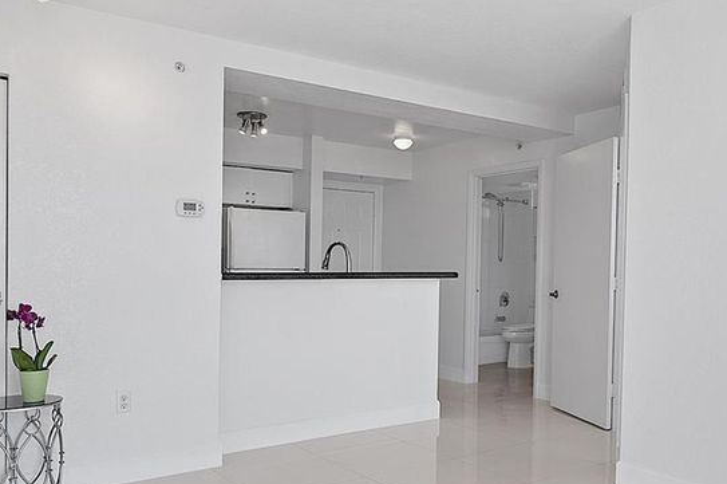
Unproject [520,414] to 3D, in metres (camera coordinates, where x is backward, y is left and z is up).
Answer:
(-5.53, -1.24, -1.36)

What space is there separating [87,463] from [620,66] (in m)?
3.84

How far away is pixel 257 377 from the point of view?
4595mm

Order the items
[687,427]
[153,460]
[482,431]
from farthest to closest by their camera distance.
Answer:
1. [482,431]
2. [153,460]
3. [687,427]

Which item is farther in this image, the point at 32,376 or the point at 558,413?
the point at 558,413

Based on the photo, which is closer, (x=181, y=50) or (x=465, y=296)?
(x=181, y=50)

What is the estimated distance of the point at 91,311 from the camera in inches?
151

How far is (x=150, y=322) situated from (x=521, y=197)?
5.84m

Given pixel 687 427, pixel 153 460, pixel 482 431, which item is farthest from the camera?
pixel 482 431

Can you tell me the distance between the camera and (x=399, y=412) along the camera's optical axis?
17.1 ft

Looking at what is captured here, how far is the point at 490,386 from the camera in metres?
6.85

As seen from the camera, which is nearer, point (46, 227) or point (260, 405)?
point (46, 227)

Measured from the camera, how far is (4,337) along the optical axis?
11.9 feet

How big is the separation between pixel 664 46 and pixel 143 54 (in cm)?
265

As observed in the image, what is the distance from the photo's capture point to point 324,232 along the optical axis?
320 inches

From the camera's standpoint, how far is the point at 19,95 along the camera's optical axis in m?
3.69

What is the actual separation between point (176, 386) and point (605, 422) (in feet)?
9.57

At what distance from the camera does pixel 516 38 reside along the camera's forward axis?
409cm

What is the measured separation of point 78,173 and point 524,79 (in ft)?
9.39

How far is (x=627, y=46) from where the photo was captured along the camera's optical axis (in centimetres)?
412

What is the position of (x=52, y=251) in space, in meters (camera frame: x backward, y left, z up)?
(-3.74, 1.51, -0.06)

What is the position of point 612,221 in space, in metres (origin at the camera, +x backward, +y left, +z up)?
(-4.96, -1.75, 0.14)

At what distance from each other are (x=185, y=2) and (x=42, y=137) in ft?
3.13
